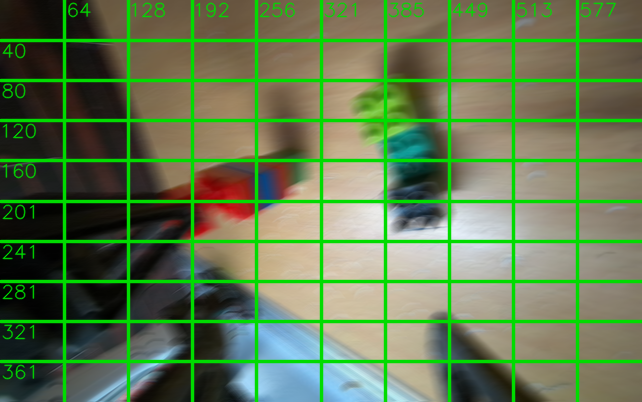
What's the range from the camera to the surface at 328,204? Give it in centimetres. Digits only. 25.3
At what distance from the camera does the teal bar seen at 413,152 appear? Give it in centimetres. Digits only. 15.8
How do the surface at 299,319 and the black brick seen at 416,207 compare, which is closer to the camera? black brick seen at 416,207
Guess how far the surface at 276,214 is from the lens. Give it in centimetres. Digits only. 32.4
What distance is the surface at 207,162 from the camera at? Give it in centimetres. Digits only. 39.9
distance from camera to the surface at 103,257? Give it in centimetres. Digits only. 14.0
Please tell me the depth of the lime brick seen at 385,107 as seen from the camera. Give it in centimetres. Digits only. 14.1
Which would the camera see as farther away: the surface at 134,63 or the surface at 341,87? surface at 134,63
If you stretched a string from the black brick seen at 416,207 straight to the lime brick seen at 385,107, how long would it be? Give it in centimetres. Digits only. 6.4
